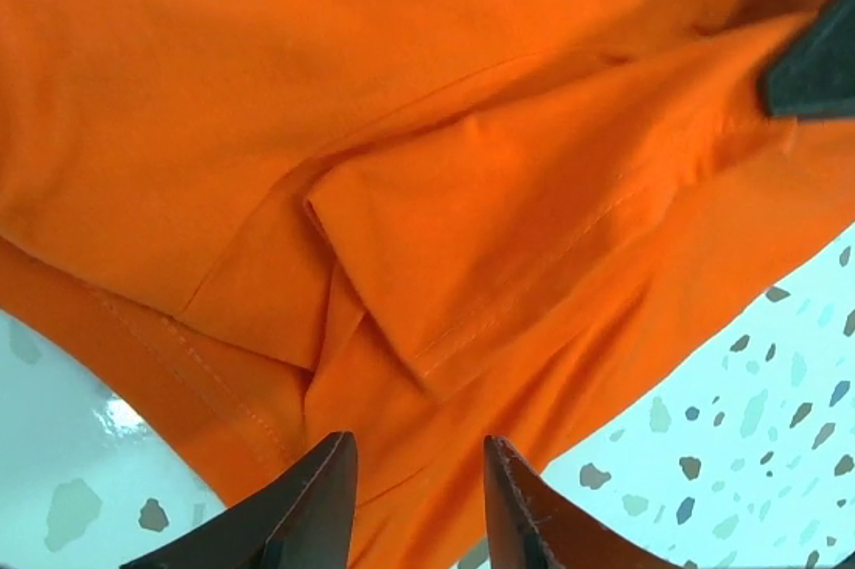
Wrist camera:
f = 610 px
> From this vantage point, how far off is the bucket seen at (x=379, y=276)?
can't see any bucket
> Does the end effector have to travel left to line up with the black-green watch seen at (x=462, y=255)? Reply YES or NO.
black-green watch not found
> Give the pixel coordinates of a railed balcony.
railed balcony not visible
